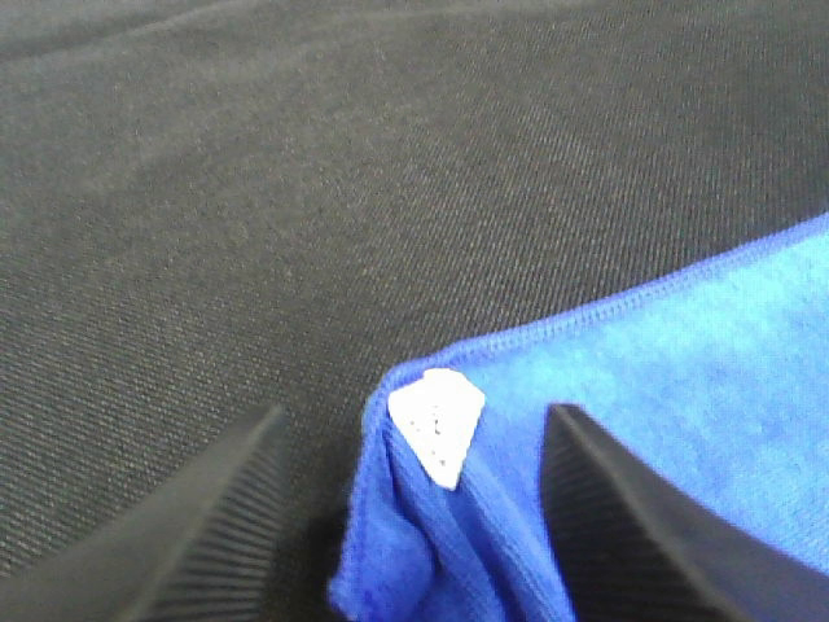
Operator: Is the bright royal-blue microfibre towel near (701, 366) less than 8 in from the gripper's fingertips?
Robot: yes
